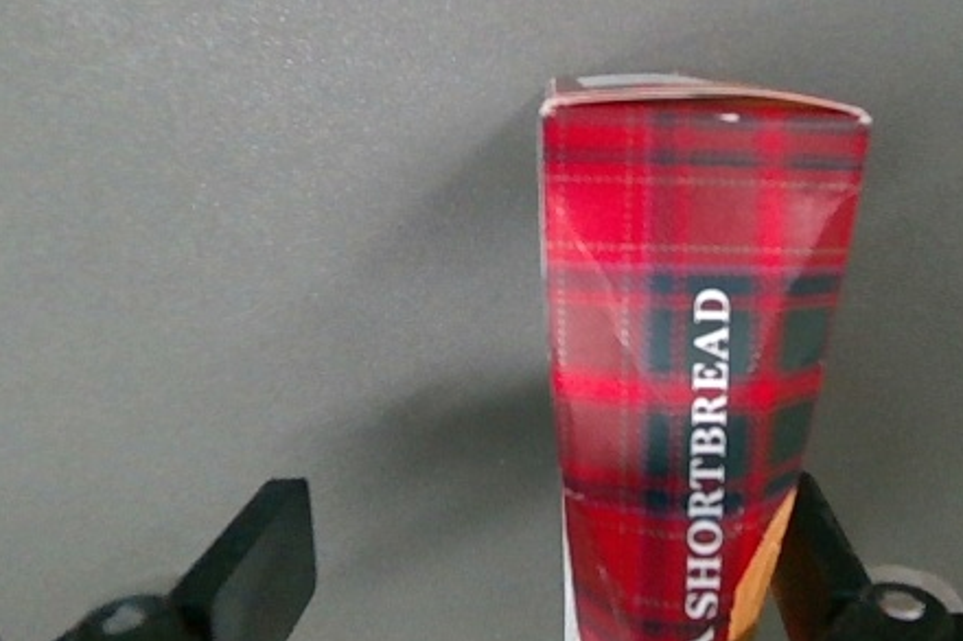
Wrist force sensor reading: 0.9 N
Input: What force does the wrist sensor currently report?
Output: The wrist sensor reports a force of 0.9 N.
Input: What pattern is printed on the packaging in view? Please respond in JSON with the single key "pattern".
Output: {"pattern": "tartan"}
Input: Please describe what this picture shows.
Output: A red tartan shortbread box stands out against a plain grey surface, with the two dark jaws of a gripper visible at the bottom of the picture.
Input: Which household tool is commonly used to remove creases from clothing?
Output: A clothes iron
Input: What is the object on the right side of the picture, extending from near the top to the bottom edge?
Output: It is a box of shortbread.
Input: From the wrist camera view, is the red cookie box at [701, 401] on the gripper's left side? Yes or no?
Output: no
